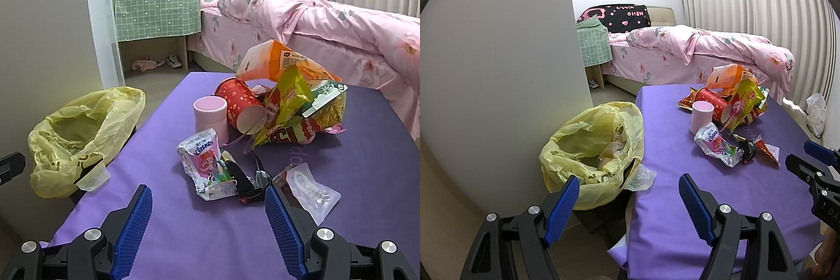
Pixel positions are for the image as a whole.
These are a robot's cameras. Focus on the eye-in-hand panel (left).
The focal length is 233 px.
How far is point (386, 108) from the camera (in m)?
0.424
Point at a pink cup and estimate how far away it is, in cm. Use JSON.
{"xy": [211, 114], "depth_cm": 32.5}
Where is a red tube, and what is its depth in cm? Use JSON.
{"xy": [240, 103], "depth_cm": 33.3}
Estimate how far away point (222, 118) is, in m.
0.335
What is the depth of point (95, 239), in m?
0.070
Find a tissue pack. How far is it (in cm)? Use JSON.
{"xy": [205, 163], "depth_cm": 30.0}
